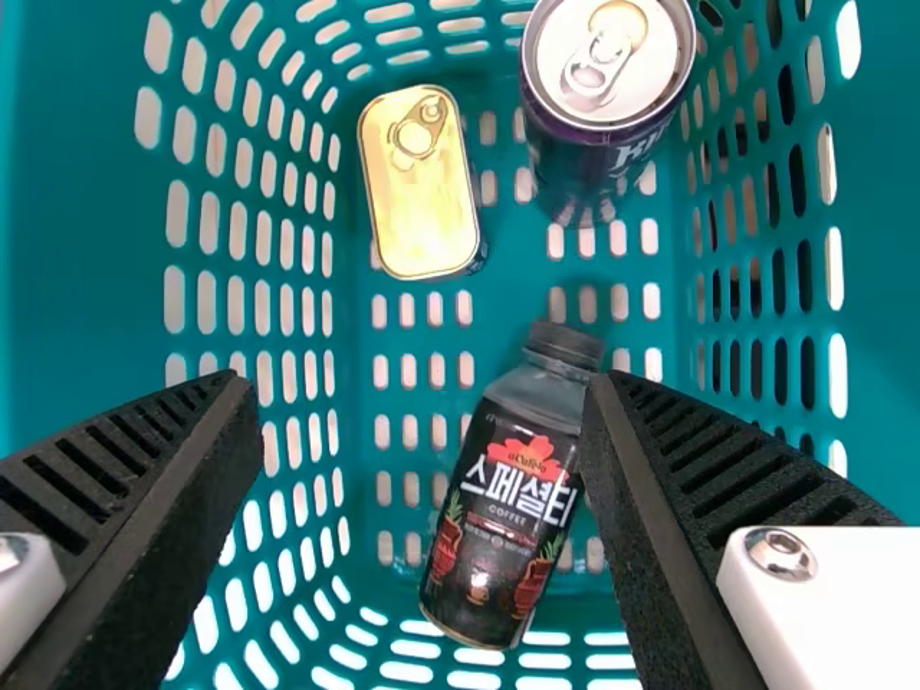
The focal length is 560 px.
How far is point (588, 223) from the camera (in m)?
0.315
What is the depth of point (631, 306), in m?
0.324
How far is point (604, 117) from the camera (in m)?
0.183
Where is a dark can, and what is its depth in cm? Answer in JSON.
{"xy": [604, 86], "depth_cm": 18.1}
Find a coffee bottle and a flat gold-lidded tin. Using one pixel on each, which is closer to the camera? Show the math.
Coffee bottle: at (502, 521), depth ≈ 26.6 cm
Flat gold-lidded tin: at (419, 180), depth ≈ 29.5 cm
Depths: 26.6 < 29.5
Closer: coffee bottle
